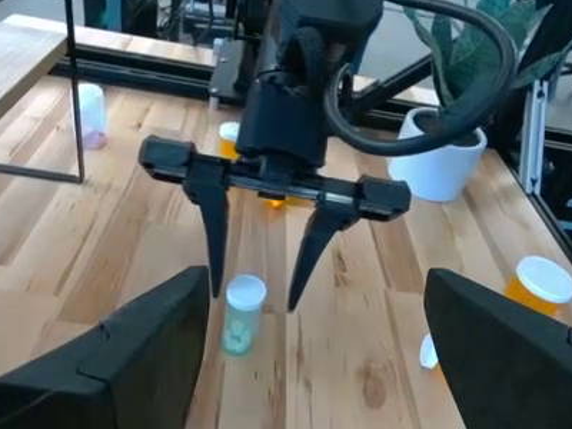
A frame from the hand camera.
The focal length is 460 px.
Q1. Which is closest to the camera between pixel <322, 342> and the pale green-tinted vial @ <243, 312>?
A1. the pale green-tinted vial @ <243, 312>

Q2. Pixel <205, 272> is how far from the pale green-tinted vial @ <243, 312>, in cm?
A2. approximately 21.6 centimeters

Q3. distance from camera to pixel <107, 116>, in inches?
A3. approximately 22.4 inches

